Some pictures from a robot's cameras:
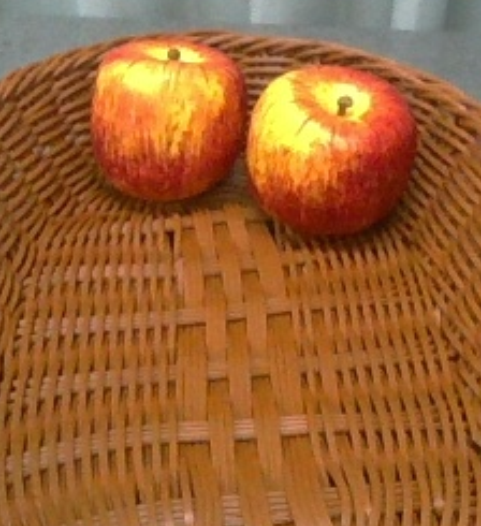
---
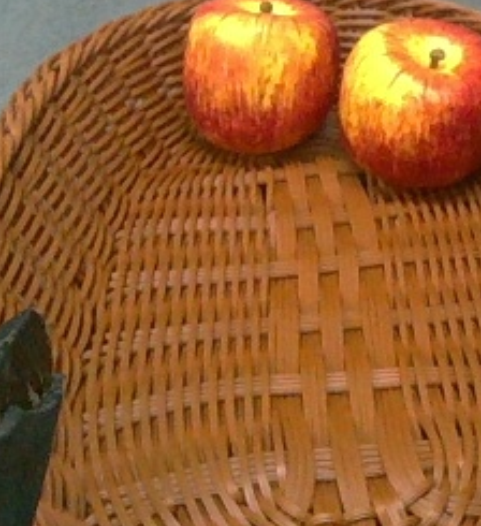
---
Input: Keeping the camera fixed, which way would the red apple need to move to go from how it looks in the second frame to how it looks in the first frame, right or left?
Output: left
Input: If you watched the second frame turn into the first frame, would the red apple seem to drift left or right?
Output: left
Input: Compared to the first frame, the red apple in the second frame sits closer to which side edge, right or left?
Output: right
